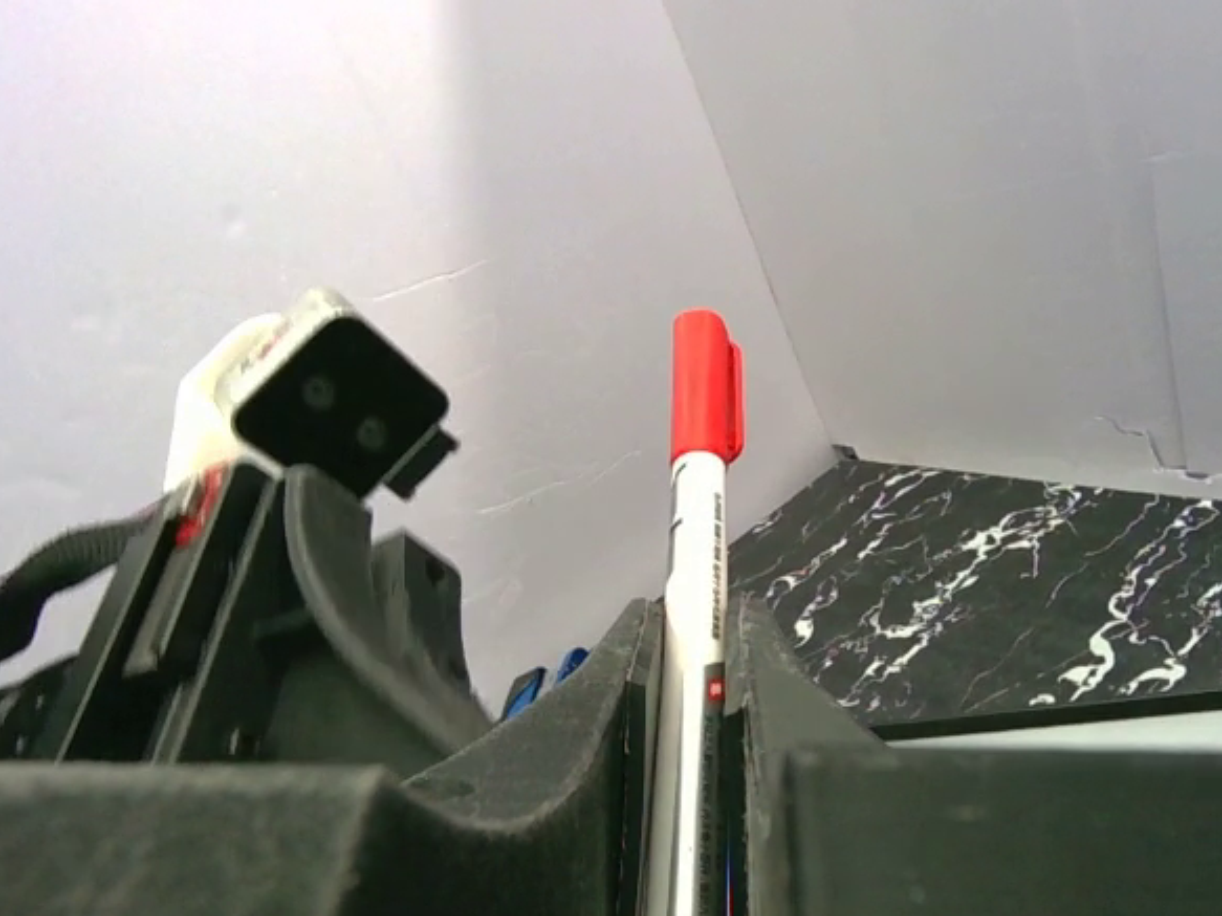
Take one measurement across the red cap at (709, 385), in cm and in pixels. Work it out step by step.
True span ≈ 1.4 cm
Endpoints: (673, 385), (743, 385)
Span in pixels = 743 - 673 = 70 px
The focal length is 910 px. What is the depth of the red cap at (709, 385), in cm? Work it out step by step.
Depth = focal length * true span / span in pixels = 910 * 1.4 / 70 = 18.2 cm
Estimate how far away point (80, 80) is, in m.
0.569
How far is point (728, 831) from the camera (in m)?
0.112
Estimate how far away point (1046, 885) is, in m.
0.032
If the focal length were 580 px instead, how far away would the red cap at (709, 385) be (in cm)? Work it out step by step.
Depth = focal length * true span / span in pixels = 580 * 1.4 / 70 = 11.6 cm
